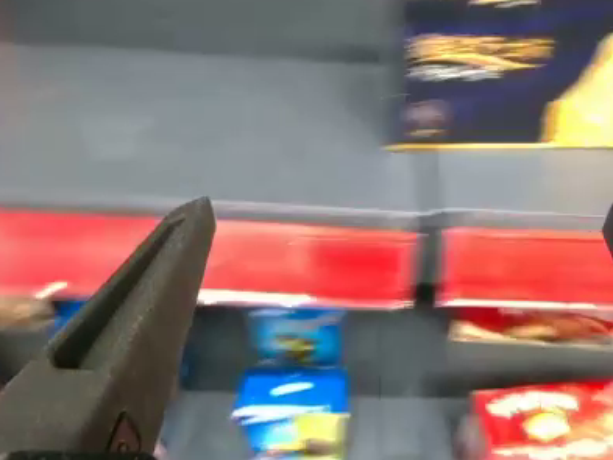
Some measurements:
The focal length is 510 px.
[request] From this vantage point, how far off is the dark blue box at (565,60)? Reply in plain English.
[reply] That's 0.226 m.
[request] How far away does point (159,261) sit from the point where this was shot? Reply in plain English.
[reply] About 0.104 m from the camera.
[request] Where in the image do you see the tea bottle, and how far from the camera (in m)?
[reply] I don't see any tea bottle in this image.
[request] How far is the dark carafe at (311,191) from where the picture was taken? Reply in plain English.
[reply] I can't see the dark carafe here.
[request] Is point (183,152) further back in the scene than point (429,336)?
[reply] no
